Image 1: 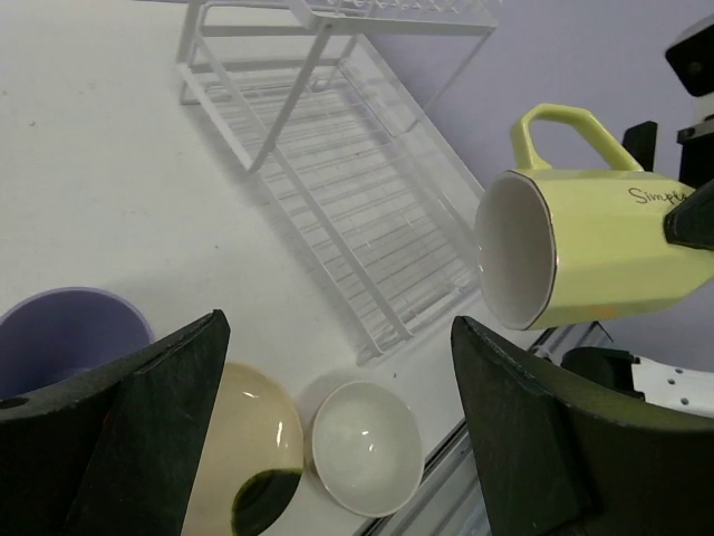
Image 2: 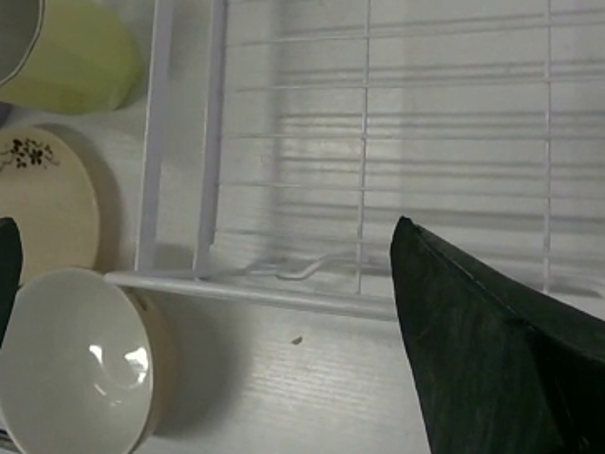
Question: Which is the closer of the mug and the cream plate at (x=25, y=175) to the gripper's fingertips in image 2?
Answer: The mug.

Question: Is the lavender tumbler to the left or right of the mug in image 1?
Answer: Left.

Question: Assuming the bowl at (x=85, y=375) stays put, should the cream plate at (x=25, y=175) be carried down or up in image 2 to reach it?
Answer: Down.

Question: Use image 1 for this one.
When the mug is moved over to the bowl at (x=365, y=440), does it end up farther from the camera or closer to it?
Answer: Farther.

